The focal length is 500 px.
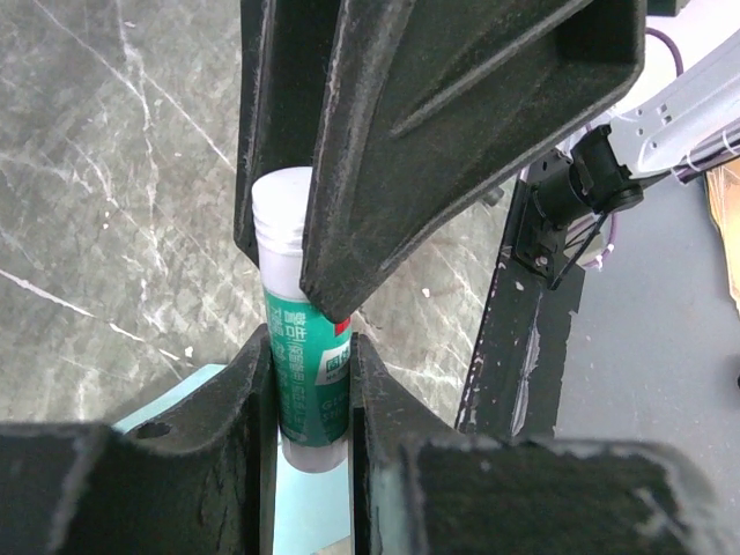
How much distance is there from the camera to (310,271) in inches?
3.58

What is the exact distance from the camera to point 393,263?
9.7 centimetres

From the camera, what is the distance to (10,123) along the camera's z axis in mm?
379

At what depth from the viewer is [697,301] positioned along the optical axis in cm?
75.4

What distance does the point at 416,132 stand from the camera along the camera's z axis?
0.285 feet

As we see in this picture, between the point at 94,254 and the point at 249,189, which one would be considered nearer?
the point at 249,189

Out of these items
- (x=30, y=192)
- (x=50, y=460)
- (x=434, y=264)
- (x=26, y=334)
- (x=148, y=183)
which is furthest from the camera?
(x=434, y=264)

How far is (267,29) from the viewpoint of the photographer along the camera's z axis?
0.095 meters

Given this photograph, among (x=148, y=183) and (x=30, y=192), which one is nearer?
(x=30, y=192)

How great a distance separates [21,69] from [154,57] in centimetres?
11.2

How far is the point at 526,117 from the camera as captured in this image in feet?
0.333

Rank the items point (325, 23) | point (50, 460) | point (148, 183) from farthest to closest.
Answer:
point (148, 183)
point (325, 23)
point (50, 460)

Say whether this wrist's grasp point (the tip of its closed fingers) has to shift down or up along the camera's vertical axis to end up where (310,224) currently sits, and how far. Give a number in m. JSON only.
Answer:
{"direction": "up", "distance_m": 0.028}

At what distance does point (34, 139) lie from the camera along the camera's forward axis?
0.384 meters

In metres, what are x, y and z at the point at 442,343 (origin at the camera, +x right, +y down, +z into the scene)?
(0.073, 0.068, 0.513)

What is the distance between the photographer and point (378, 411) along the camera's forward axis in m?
0.086

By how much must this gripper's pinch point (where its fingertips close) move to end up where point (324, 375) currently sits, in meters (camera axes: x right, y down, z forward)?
(0.004, 0.005, -0.030)

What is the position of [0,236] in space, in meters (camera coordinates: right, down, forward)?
(-0.274, -0.031, 0.352)

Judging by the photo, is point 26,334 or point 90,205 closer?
point 26,334

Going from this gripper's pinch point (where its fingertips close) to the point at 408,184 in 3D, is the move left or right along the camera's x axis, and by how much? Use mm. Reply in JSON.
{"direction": "right", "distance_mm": 22}

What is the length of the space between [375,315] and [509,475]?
45.3 centimetres

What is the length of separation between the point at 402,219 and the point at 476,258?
492 millimetres

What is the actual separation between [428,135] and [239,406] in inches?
2.30

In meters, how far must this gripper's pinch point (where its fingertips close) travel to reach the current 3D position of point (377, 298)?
0.344

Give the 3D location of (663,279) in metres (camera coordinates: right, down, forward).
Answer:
(0.415, 0.002, 0.728)

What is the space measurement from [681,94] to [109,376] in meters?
0.517

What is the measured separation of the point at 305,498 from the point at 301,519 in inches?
0.62
